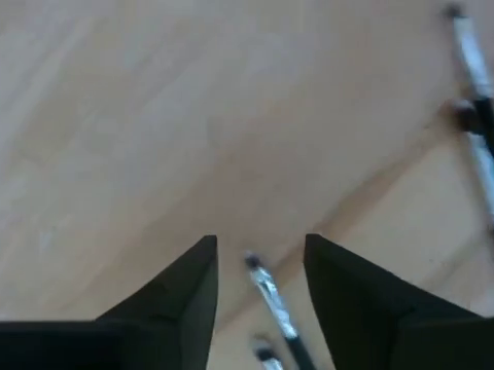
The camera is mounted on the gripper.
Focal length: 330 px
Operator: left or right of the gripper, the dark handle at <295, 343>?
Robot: right
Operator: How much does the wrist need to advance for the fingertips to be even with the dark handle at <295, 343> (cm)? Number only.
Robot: 0.6
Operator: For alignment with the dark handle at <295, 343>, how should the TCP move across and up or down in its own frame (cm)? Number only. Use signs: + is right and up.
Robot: [1.7, -4.7]
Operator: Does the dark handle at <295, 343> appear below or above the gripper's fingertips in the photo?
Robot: below
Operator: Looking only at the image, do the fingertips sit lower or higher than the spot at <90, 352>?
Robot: higher
